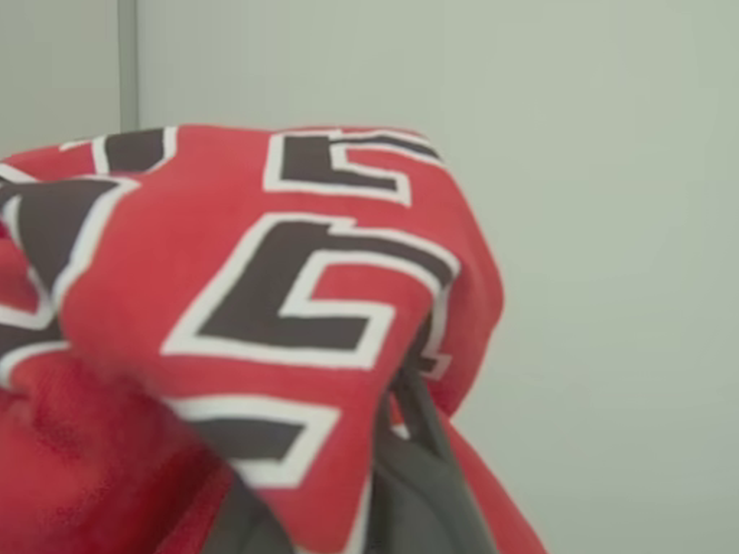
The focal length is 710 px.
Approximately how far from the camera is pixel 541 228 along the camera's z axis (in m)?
0.72

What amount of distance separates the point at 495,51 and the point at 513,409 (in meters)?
0.35

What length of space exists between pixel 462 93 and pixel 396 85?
0.08m

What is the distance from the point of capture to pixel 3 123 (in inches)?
32.26

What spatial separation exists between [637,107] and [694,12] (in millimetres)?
80

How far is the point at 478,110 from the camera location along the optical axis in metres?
0.74

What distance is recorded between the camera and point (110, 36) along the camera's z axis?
0.93 m

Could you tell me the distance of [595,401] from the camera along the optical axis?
71.4cm

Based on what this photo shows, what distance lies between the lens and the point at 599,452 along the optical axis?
2.353 feet

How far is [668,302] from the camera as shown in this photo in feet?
2.19

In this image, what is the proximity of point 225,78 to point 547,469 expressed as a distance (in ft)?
1.94

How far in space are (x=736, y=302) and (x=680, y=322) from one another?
4.8cm

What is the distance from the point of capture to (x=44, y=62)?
33.61 inches

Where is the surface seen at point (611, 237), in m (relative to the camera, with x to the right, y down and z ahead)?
(0.221, -0.034, 0.686)

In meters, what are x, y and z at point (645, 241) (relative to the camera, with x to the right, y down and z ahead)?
(0.246, -0.029, 0.669)

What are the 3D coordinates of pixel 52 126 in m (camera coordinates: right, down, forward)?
(-0.381, -0.181, 0.876)

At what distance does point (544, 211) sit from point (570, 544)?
0.35m

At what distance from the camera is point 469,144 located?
74.8cm
